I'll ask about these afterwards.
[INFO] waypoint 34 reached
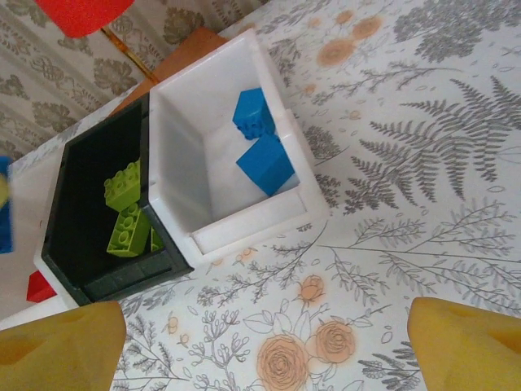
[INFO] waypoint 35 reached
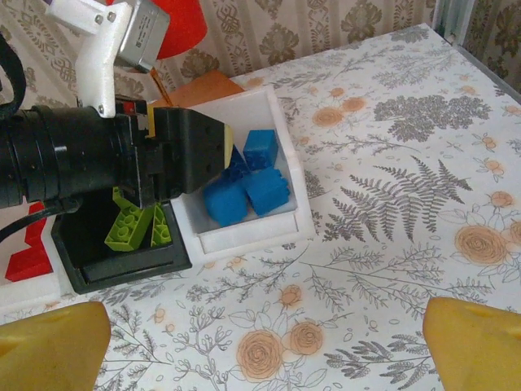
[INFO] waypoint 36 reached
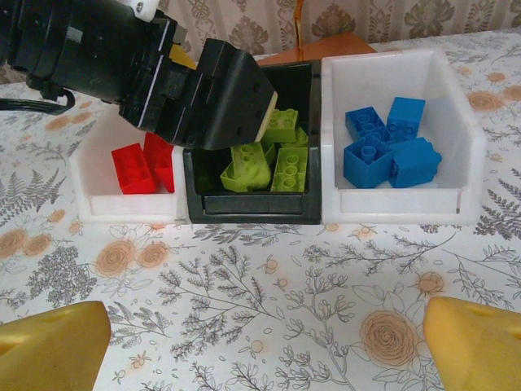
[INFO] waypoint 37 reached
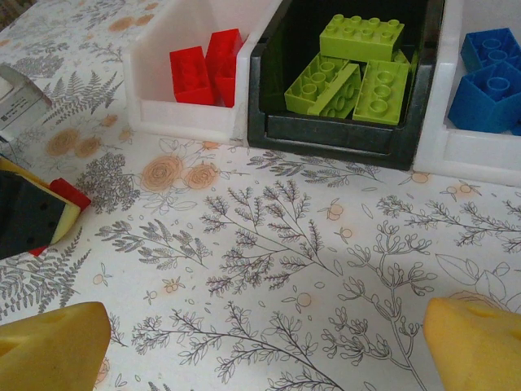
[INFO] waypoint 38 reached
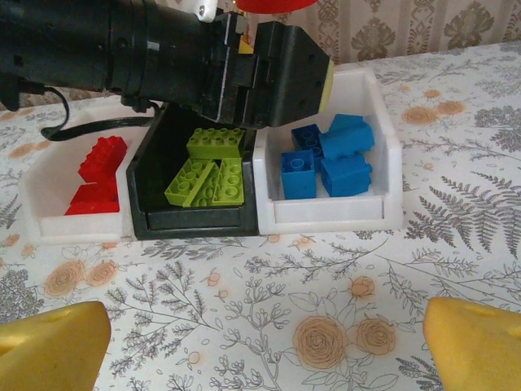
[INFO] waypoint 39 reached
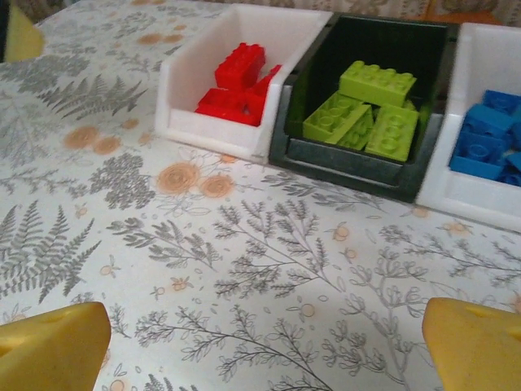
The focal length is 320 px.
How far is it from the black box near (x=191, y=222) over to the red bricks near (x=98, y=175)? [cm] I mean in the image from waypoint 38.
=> 15.6 centimeters
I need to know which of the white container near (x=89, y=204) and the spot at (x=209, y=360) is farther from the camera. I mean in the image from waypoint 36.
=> The white container near (x=89, y=204)
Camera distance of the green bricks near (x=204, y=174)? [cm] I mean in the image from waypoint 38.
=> 34.2 centimeters
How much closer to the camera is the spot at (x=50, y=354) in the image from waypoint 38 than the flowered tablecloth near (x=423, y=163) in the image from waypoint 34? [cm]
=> 17.3 centimeters
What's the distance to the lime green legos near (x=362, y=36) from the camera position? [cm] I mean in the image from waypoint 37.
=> 26.0 centimeters
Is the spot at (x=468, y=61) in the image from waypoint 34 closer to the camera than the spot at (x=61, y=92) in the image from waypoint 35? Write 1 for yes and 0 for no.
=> 1
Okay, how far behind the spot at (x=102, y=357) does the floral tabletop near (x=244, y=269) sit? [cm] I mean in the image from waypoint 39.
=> 14.9 centimeters
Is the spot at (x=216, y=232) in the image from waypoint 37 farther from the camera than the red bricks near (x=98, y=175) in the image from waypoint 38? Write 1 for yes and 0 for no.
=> 0
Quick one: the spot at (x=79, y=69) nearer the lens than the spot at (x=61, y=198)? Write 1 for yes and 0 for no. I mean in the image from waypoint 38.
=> 1
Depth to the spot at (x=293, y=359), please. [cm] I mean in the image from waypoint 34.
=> 22.1 centimeters
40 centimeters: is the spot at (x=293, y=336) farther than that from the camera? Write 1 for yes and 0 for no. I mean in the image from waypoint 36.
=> 0
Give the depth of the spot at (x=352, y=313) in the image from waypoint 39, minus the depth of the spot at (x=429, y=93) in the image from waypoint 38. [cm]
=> -21.4 centimeters
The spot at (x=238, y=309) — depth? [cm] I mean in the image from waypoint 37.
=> 21.0 centimeters
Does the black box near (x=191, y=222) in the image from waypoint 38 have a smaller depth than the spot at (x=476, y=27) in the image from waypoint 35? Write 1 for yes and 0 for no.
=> 1
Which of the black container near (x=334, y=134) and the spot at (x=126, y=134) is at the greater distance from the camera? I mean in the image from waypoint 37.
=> The spot at (x=126, y=134)
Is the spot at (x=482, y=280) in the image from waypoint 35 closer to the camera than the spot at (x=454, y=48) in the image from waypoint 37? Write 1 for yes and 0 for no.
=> 0
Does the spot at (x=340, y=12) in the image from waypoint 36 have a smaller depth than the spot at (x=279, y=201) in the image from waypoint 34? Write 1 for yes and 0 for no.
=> 0
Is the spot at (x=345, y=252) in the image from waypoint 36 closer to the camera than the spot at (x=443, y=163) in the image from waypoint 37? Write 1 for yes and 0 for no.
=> 0
